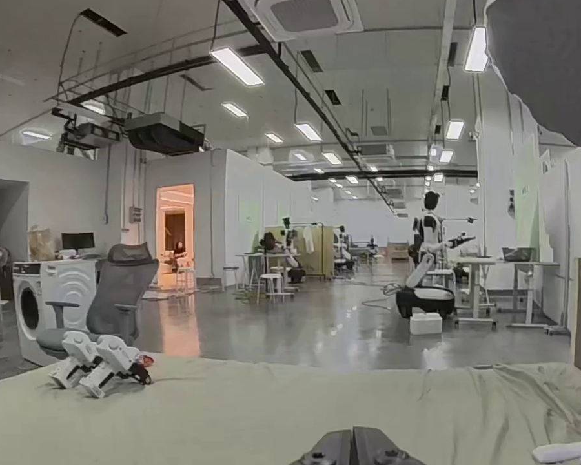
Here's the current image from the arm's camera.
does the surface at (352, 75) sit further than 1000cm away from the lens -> no
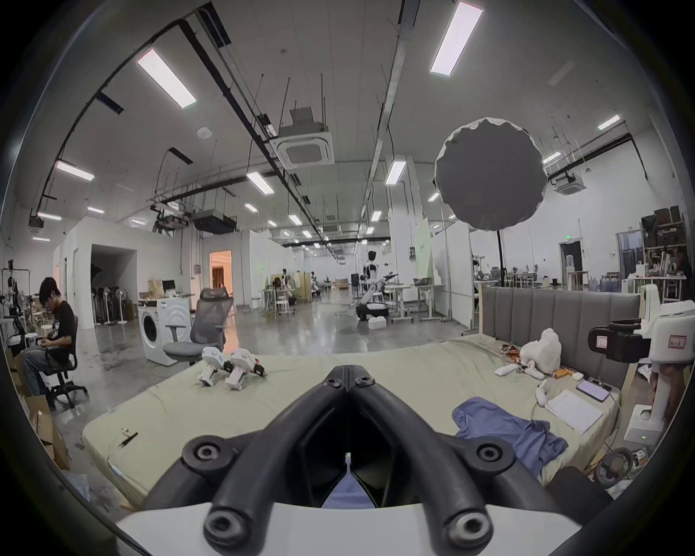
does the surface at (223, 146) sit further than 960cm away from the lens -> no
